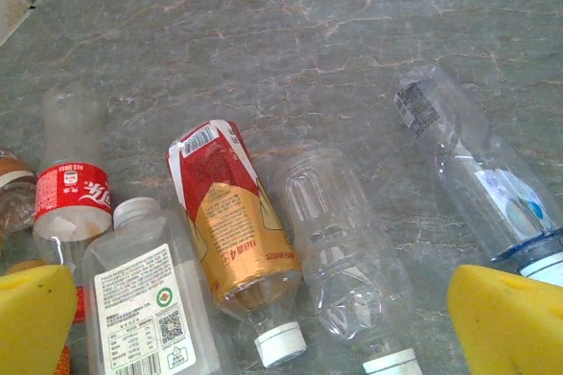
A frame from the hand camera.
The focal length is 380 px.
(1) Hey, are your fingertips off to the right of the white-labelled bottle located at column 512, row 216?
[A] Yes
[B] No
Solution: [B] No
(2) Without moving the gripper, would the label need to be moved left to get in line with it?
[A] No
[B] Yes
Solution: [A] No
